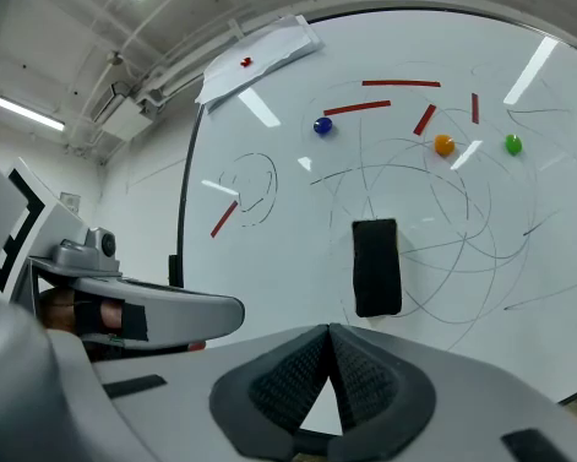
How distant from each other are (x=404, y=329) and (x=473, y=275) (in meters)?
0.111

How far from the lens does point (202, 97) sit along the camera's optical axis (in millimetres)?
396

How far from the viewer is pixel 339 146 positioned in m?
0.249

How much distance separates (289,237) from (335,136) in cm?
16.5

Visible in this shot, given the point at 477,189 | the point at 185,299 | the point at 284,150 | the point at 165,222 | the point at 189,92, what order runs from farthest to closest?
the point at 189,92 → the point at 165,222 → the point at 284,150 → the point at 477,189 → the point at 185,299

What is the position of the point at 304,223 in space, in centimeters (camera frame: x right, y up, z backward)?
(2.2, 1.0, -26.0)

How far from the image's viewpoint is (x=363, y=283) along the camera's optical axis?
0.183 meters

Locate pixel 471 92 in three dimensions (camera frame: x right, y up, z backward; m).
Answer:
(0.270, 0.227, -0.160)

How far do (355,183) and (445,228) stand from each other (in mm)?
131

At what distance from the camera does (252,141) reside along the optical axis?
1.060 feet

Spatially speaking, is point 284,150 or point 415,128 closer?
point 415,128

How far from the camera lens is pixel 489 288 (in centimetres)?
13.9

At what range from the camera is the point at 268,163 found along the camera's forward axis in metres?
0.300

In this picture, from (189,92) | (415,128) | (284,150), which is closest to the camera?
(415,128)

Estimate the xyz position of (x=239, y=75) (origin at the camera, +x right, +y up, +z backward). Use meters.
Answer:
(-0.135, 0.371, -0.378)

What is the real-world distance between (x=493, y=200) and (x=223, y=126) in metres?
0.491

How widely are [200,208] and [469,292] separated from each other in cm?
46.1

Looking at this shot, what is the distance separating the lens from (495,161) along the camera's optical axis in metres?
0.144

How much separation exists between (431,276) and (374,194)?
12.9 cm

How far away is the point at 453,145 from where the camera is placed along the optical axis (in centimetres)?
16.8

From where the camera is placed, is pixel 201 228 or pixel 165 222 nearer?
pixel 201 228

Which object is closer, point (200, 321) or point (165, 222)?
point (200, 321)

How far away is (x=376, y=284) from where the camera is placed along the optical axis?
17.7 cm
